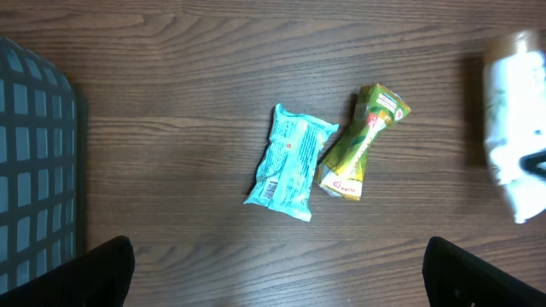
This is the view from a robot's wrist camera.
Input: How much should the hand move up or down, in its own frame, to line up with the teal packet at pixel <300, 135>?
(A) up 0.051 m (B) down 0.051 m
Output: (B) down 0.051 m
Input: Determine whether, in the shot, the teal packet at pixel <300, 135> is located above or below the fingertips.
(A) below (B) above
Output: (B) above
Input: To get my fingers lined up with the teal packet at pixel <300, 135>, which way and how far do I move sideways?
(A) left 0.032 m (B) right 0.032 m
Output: (B) right 0.032 m
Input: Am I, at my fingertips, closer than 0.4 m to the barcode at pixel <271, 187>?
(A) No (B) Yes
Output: (B) Yes
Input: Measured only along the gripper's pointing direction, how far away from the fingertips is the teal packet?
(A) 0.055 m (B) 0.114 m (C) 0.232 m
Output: (C) 0.232 m
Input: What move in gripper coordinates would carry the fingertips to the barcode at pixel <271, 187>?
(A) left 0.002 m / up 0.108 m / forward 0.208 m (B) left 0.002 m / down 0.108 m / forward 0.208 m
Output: (B) left 0.002 m / down 0.108 m / forward 0.208 m
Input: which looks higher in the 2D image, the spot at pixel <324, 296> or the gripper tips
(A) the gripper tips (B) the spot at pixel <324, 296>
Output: (A) the gripper tips
